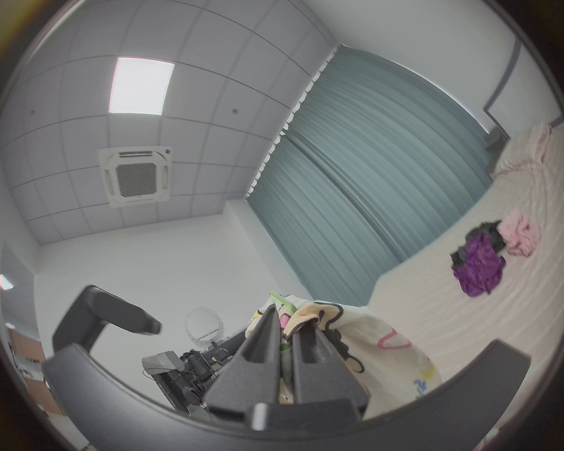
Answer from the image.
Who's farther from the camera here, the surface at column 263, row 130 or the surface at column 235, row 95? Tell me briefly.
The surface at column 263, row 130, I'd say.
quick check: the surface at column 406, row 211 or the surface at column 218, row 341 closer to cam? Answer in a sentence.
That's the surface at column 406, row 211.
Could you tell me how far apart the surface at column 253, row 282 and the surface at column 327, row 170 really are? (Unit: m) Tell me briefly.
Somewhere around 2.13 m.
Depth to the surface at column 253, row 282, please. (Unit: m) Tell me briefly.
Looks like 2.52 m.
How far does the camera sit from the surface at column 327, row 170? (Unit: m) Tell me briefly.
Depth: 1.92 m.
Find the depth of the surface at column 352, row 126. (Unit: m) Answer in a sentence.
The camera is 1.57 m from the surface at column 352, row 126.
